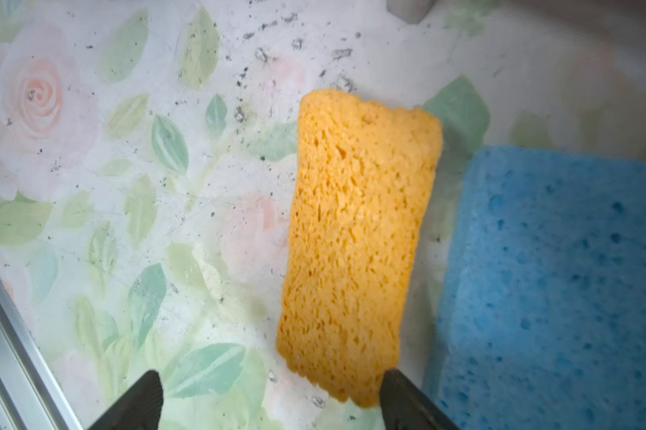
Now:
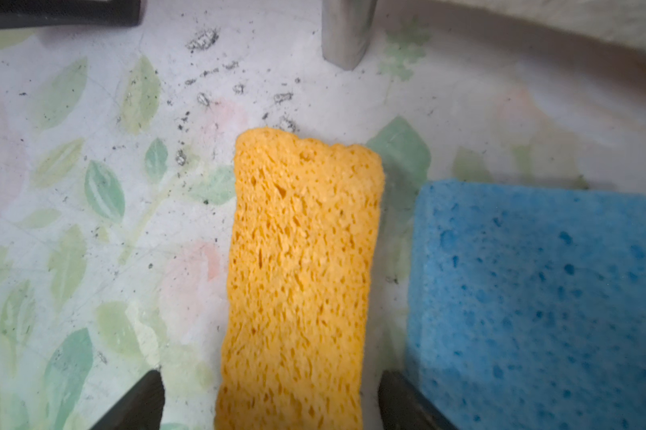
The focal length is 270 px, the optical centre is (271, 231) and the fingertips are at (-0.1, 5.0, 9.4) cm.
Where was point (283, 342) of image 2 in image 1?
[335, 284]
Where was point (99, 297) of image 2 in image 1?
[169, 238]
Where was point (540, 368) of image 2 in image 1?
[566, 323]
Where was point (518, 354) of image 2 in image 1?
[548, 310]
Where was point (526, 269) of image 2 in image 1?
[571, 235]
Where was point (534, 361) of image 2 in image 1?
[562, 316]
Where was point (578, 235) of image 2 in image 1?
[632, 206]
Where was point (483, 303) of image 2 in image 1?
[522, 264]
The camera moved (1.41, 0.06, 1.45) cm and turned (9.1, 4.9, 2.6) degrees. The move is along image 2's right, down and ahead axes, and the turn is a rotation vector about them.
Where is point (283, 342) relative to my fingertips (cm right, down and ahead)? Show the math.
Same point in image 1: (335, 284)
Lens distortion: small
Corrected for the turn = (335, 284) rotated by (-9.1, -4.9, -2.6) degrees = (317, 326)
Shift in x = 317 - 283 = 34 px
Pixels from centre = 317 - 271 = 46 px
Depth = (focal length · move right - pixels from centre · move ahead) / shift = (270 · 1.41 - 46 · 1.45) / 34 = (380.7 - 66.7) / 34 = 314 / 34 = 9.2 cm
Right of the camera ≈ 0.4 cm
Down from the camera ≈ 3.6 cm
Offset = (right, down, depth) - fingertips = (0.4, 3.6, 9.2) - (-0.1, 5.0, 9.4) = (0.5, -1.4, -0.2) cm
Between the fingers? maybe
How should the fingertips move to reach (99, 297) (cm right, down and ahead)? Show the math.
Same point in image 1: (169, 238)
Lens distortion: small
Corrected for the turn = (169, 238) rotated by (-9.1, -4.9, -2.6) degrees = (141, 288)
Shift in x = 141 - 99 = 42 px
Pixels from centre = 141 - 271 = -130 px
Depth = (focal length · move right - pixels from centre · move ahead) / shift = (270 · 1.41 - (-130) · 1.45) / 42 = (380.7 - (-188.5)) / 42 = 569.2 / 42 = 13.6 cm
Right of the camera ≈ -8.7 cm
Down from the camera ≈ 3.1 cm
Offset = (right, down, depth) - fingertips = (-8.7, 3.1, 13.6) - (-0.1, 5.0, 9.4) = (-8.6, -1.9, 4.2) cm
Between the fingers? no
